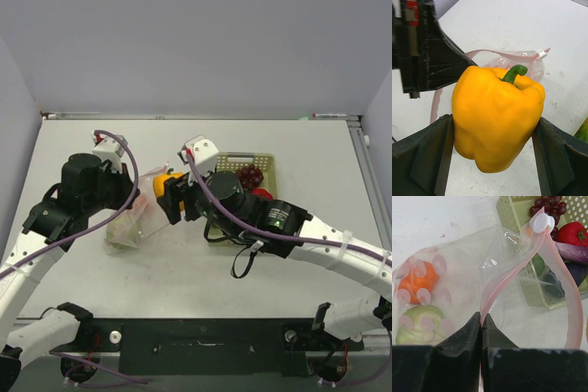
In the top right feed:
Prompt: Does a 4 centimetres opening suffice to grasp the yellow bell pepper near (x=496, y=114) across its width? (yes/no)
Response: no

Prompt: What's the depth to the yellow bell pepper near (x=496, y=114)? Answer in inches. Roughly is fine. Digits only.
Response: 5

